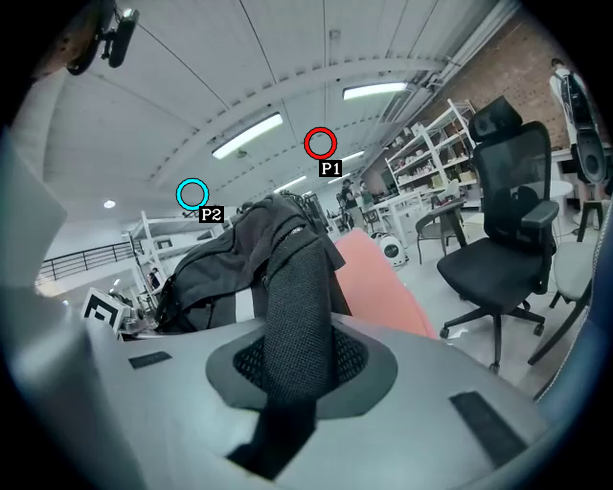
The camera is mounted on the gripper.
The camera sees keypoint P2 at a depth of 3.1 metres.
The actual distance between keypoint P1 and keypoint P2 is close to 3.7 metres.
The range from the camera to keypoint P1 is 3.6 metres.
